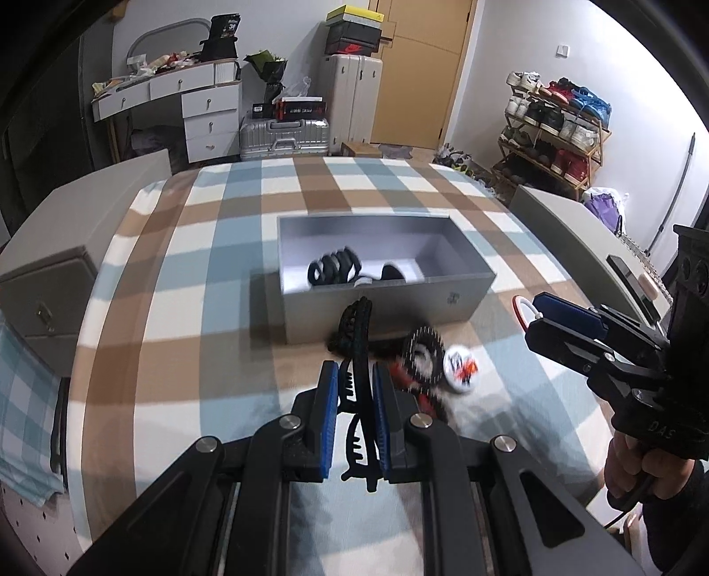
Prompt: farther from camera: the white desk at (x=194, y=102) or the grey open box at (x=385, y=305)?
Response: I think the white desk.

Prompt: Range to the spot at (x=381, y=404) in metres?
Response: Somewhere near 0.088 m.

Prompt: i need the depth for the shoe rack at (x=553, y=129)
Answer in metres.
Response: It's about 0.925 m away.

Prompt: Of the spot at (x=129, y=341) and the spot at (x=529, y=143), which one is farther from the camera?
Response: The spot at (x=529, y=143) sits farther back.

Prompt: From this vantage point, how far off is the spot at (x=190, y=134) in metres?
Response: I'd say 1.145 m.

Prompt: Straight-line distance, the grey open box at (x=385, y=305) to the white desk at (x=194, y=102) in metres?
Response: Roughly 1.641 m.

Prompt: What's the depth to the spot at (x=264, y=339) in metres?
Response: It's roughly 0.219 m from the lens.

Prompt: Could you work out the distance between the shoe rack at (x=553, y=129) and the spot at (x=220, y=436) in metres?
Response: 1.707 m or so.

